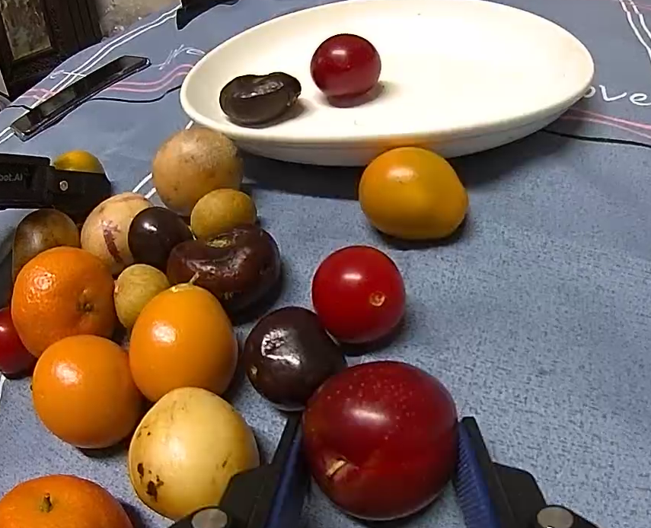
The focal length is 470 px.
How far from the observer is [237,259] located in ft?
0.529

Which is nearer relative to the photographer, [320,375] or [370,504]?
[370,504]

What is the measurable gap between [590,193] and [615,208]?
0.54 inches

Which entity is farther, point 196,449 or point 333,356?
point 333,356

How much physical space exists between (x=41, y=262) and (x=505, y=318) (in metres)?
0.170

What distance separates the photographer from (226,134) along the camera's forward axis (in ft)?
0.693

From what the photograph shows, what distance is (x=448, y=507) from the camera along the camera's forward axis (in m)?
0.109

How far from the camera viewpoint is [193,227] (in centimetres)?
19.4

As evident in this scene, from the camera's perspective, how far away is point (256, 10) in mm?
503

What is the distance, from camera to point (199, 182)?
7.96 inches

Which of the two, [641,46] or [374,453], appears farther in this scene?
[641,46]

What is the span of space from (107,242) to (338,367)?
122mm

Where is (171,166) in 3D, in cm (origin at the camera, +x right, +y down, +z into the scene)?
(-7.1, -4.6, 20.5)

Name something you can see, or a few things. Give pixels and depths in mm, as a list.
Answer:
- plate (489,46): 305 mm

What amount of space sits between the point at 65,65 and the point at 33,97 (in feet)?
0.260

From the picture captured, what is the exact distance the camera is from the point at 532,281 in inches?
6.21

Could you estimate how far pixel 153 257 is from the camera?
17.9 cm

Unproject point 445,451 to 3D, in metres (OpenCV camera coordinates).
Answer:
(0.027, 0.043, 0.098)
